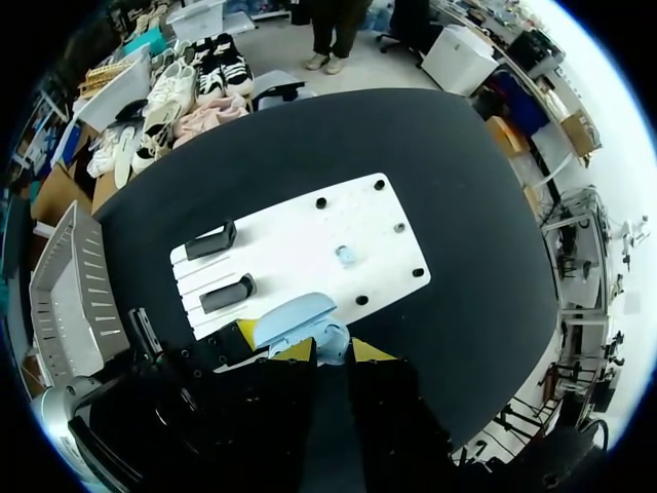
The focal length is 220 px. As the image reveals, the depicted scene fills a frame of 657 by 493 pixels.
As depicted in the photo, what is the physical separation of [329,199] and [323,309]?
0.582ft

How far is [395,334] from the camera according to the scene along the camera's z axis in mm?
254

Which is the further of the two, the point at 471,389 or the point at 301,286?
the point at 471,389

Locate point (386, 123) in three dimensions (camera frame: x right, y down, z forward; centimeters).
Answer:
(8.7, -22.0, 29.9)

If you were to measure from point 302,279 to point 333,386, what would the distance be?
0.139 m

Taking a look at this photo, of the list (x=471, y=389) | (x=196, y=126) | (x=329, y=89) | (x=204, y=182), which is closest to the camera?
(x=204, y=182)

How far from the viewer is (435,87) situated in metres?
1.415

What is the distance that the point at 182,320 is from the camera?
0.214 m

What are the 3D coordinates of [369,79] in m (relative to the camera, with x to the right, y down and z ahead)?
(0.289, -1.439, 1.292)

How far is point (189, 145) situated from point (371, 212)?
29.2 centimetres

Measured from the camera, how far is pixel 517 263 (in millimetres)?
310

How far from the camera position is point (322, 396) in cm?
22.9

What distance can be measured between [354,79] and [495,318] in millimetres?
1804

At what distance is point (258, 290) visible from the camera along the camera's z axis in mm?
228

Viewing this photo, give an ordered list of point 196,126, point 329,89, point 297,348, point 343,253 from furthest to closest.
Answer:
point 329,89
point 196,126
point 343,253
point 297,348

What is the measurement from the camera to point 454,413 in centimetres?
25.3

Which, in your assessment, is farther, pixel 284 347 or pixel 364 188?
pixel 364 188

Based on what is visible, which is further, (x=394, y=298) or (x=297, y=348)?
(x=394, y=298)

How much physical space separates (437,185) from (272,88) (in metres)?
1.295

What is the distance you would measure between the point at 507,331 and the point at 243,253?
0.451 meters

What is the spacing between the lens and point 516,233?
31.9 cm

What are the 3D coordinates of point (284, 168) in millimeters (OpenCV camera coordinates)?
(-63, -116, 261)

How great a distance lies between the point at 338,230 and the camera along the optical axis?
25.1 cm
